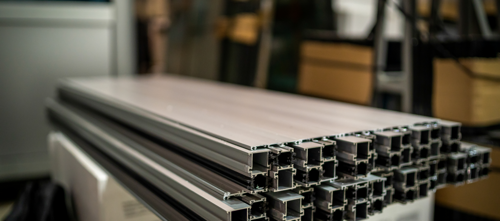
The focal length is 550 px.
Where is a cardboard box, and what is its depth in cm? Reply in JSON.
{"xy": [336, 71], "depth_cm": 338.9}
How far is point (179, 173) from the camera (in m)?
1.768
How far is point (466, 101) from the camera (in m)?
2.485
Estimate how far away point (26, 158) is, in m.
3.442
